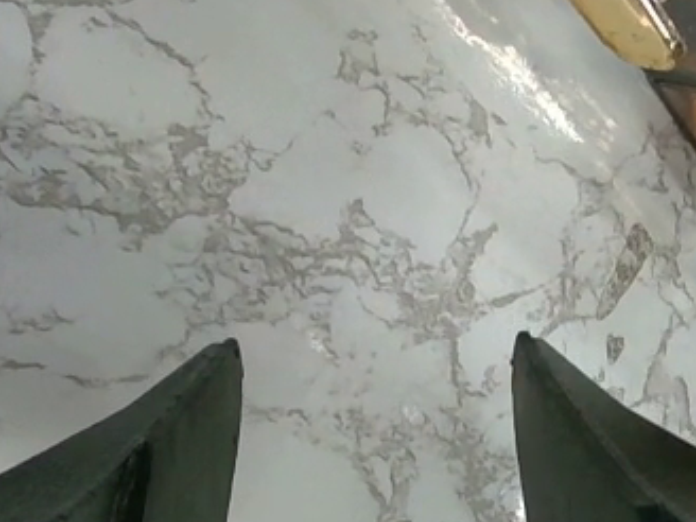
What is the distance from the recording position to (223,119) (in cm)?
17.7

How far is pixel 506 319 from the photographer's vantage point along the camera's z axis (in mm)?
210

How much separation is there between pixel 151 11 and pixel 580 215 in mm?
112

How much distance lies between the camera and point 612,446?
9.3 cm

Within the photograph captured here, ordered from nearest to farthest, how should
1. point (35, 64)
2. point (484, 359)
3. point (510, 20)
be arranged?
point (35, 64), point (510, 20), point (484, 359)

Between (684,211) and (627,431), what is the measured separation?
13.3cm

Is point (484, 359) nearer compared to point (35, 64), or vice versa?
point (35, 64)

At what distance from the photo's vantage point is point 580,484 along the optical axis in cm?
9.8

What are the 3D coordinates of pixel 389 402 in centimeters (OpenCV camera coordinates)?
(1.0, 3.5, 20.8)

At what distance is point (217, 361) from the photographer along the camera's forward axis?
13.1 centimetres

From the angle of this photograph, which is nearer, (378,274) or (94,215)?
(94,215)

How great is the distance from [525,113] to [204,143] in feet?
0.244

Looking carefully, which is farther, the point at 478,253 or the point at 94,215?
the point at 478,253

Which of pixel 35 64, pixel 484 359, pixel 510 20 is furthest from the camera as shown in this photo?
pixel 484 359

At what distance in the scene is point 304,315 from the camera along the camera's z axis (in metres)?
0.196

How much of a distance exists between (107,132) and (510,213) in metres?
0.094

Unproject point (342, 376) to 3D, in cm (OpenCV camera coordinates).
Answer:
(-0.1, 2.8, 20.3)

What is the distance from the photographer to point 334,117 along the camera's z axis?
0.183 metres

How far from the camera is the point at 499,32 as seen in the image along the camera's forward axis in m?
0.187

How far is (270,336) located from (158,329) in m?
0.025

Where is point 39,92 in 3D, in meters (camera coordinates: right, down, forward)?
(-0.061, -0.033, 0.167)

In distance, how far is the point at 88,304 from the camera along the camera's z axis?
0.182 m
